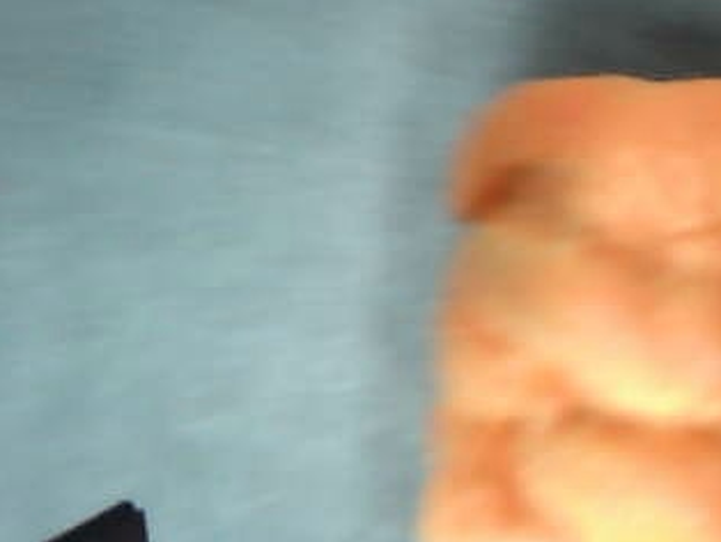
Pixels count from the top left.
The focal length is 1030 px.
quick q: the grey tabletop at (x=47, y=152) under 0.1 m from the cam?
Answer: no
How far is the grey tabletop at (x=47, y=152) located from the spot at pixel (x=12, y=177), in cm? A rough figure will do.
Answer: approx. 1 cm
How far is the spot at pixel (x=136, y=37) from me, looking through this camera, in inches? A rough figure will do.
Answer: approx. 8 in
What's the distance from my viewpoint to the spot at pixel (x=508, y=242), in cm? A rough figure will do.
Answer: approx. 14 cm
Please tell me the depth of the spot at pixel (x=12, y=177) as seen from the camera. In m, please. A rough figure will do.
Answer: approx. 0.21 m
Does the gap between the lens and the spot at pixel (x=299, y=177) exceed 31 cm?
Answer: no
